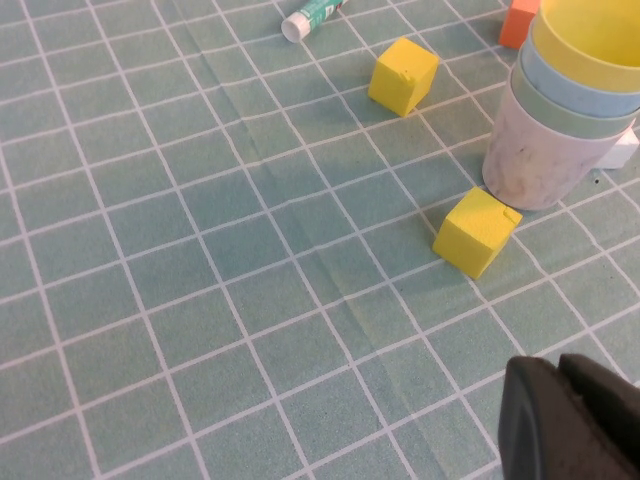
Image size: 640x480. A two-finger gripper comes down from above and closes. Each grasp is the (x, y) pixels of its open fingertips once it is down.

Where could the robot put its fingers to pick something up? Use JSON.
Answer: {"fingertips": [[438, 219], [505, 265]]}

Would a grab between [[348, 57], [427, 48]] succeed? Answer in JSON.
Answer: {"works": false, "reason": "misses"}

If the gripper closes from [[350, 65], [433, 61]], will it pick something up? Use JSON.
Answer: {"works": false, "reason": "slips"}

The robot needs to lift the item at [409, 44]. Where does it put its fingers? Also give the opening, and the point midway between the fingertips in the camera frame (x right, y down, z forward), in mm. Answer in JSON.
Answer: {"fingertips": [[370, 70], [433, 106]], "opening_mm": 58, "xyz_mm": [61, -122, 468]}

